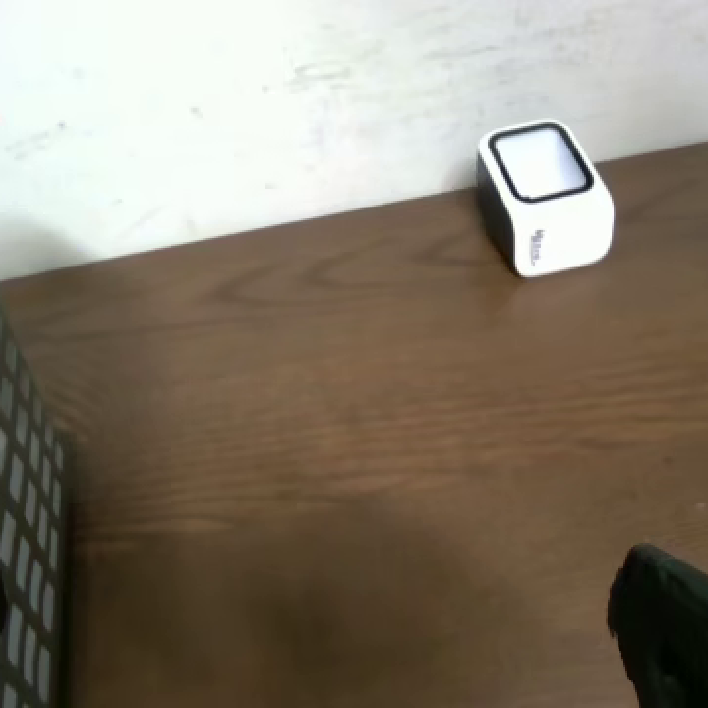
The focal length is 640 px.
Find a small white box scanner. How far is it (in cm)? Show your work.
Location: (543, 195)
Edges: (527, 124), (561, 270)
Apparent size = √((561 - 527)² + (270 - 124)²) = 150 px
Physical size ≈ 13.5 cm
Distance = focal length × physical size / apparent size = 640 × 13.5 / 150 = 57.6 cm
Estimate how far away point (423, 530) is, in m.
0.40
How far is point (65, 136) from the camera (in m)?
0.59
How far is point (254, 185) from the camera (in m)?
0.65
